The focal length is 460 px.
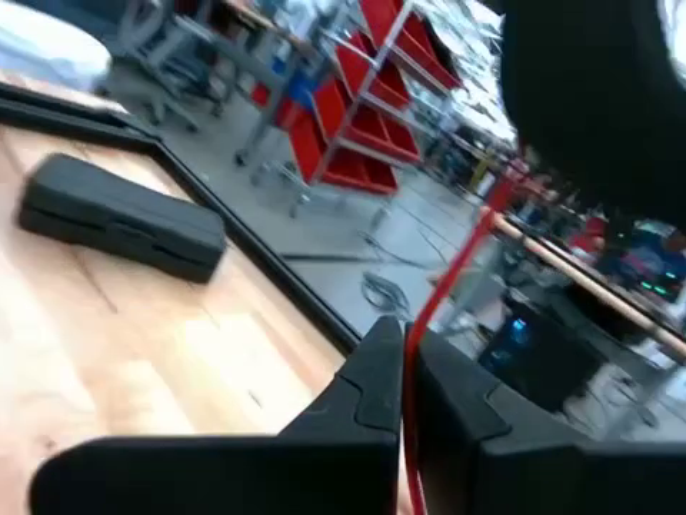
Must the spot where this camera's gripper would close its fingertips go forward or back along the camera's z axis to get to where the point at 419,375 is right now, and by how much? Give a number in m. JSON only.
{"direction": "back", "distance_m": 0.024}

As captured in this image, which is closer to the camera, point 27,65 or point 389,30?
point 27,65

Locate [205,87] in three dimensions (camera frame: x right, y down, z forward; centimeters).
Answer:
(-105.9, -130.1, 359.0)

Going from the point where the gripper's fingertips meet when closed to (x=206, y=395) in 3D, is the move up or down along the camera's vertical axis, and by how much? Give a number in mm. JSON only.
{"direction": "down", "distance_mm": 73}

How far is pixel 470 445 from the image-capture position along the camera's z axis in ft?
0.199

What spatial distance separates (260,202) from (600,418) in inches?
91.35

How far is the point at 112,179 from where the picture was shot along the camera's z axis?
41.8cm

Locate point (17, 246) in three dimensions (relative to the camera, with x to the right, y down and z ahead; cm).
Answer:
(-23.5, -0.8, 34.0)

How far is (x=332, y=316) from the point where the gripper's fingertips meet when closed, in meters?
0.351

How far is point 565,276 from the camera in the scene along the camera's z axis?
2.318 meters

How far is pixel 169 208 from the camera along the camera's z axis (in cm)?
42.7

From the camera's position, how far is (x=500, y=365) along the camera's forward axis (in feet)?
7.771

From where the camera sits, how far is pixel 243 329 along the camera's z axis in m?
0.396

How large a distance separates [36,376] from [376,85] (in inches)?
117.36

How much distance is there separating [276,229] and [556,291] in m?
1.601

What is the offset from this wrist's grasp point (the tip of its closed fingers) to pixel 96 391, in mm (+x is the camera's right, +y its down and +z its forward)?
(-157, 58, 161)

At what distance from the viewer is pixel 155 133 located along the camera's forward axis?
2.082ft

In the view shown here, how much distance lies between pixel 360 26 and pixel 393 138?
87.4 cm

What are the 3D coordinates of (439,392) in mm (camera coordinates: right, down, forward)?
(15, 22, 73)

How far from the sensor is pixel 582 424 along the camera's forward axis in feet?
7.686

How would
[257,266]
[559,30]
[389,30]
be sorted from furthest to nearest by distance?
[389,30], [257,266], [559,30]

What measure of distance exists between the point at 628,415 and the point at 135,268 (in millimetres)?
2508

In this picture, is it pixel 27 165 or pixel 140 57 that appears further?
pixel 140 57

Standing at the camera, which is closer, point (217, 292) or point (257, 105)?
point (217, 292)

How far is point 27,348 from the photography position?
0.892 feet

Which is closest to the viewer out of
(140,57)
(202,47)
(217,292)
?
(217,292)

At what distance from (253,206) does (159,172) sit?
7.678 feet
